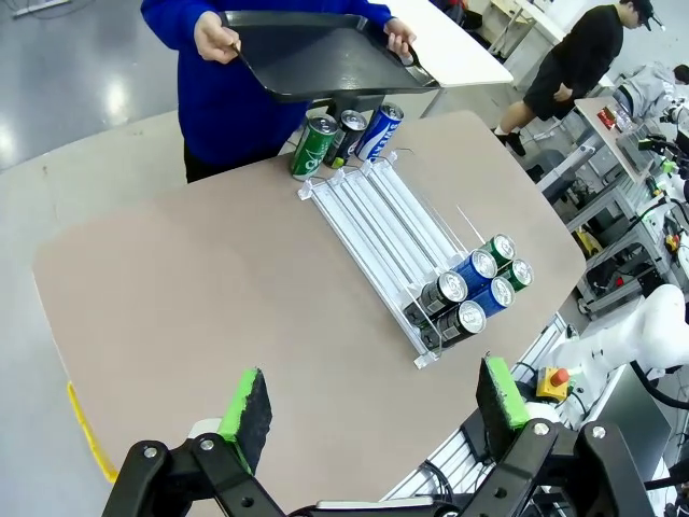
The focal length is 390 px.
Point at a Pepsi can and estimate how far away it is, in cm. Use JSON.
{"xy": [477, 269], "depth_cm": 58.8}
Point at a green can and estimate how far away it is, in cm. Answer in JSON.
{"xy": [518, 274], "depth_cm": 62.0}
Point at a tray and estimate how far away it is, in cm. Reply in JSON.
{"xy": [307, 56], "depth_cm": 64.5}
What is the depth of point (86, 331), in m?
0.459
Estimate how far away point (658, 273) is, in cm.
186.0
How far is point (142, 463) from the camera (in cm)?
9.1
